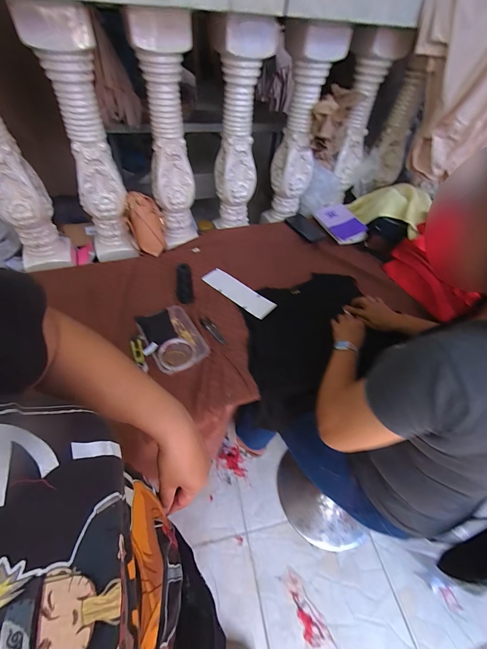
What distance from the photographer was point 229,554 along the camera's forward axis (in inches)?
38.13

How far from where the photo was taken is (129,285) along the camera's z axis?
840 mm

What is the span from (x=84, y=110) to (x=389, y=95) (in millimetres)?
862

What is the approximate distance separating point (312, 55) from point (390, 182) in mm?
516

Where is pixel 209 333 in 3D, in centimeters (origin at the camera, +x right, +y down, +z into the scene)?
(-8.5, 2.4, 73.5)

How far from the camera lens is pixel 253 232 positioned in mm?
995

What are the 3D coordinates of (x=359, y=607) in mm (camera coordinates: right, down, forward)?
(360, 880, 904)

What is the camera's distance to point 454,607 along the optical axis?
36.52 inches

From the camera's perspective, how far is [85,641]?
0.155 metres

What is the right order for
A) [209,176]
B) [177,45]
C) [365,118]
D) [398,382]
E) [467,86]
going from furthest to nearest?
[209,176]
[365,118]
[467,86]
[177,45]
[398,382]

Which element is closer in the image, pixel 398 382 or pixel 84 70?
pixel 398 382

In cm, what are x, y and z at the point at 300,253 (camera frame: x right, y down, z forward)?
(19.0, -23.7, 96.5)

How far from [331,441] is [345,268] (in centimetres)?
57.7

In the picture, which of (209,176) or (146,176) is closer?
(209,176)

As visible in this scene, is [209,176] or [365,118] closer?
[365,118]

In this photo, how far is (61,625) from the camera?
14.9 centimetres

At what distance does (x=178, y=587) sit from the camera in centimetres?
28.6

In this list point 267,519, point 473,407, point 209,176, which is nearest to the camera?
point 473,407

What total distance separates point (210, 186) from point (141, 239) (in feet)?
1.454

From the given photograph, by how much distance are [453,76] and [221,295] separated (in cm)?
79.0

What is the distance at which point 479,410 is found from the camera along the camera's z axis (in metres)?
0.362

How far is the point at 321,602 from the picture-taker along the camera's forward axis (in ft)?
2.992

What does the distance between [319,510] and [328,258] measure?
2.908 feet
